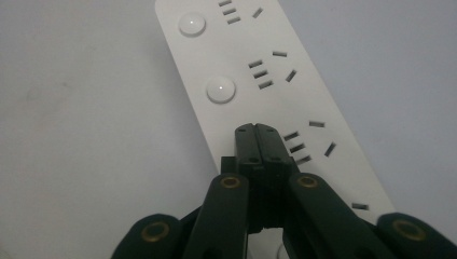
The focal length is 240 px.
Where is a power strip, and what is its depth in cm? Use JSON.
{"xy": [251, 78], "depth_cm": 11.9}
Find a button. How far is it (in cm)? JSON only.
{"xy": [221, 89], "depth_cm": 11.6}
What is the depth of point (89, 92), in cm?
15.0
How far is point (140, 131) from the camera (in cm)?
14.4
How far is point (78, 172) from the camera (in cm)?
13.8
